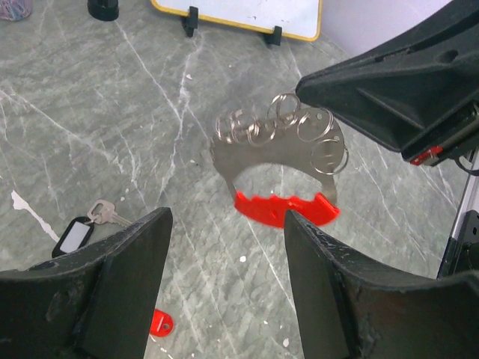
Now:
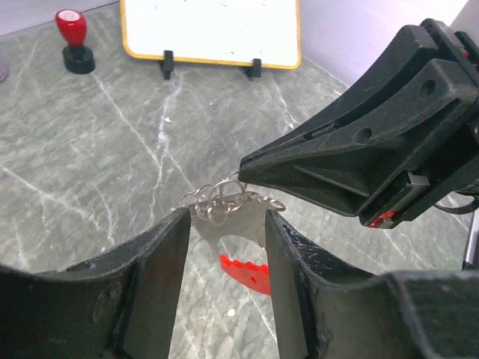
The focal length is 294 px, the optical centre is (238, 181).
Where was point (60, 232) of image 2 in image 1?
[87, 171]
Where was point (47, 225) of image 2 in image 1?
[74, 163]
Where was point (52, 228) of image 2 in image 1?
[78, 166]
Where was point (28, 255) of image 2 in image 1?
[56, 188]
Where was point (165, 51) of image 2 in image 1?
[191, 8]
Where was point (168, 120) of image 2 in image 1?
[189, 76]
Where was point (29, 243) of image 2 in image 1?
[57, 178]
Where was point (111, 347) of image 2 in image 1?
on the gripper
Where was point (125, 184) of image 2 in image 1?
[147, 133]
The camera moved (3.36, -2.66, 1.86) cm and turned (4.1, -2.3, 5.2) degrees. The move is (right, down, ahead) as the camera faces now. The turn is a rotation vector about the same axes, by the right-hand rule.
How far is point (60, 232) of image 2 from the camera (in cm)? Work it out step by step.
Same point in image 1: (87, 171)
Lens distortion: small
With the camera's turn undone = (87, 171) rotated by (-4.1, 2.3, -5.2) degrees = (102, 205)
Disparity in x = 102 − 60 = 42 px
Pixels from centre = 102 − 238 = -136 px
Depth = (focal length × move right − pixels from centre × move ahead) ÷ disparity = (294 × 3.36 − (-136) × 1.86) ÷ 42 = (987.84 − (-252.96)) ÷ 42 = 1240.8 ÷ 42 = 29.5 cm
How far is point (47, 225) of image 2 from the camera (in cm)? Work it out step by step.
Same point in image 1: (74, 163)
Lens distortion: small
With the camera's turn undone = (74, 163) rotated by (-4.1, 2.3, -5.2) degrees = (89, 198)
Disparity in x = 89 − 47 = 42 px
Pixels from centre = 89 − 238 = -149 px
Depth = (focal length × move right − pixels from centre × move ahead) ÷ disparity = (294 × 3.36 − (-149) × 1.86) ÷ 42 = (987.84 − (-277.14)) ÷ 42 = 1264.98 ÷ 42 = 30.1 cm
